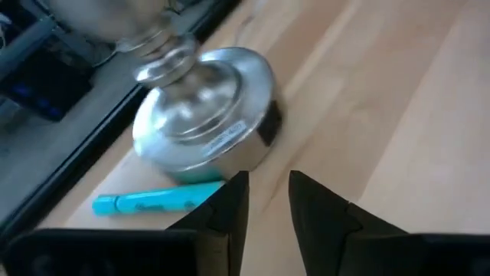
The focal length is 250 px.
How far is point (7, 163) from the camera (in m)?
1.906
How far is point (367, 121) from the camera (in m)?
0.170
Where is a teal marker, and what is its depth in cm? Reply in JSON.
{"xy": [179, 198], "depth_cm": 17.8}
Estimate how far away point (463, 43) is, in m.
0.175
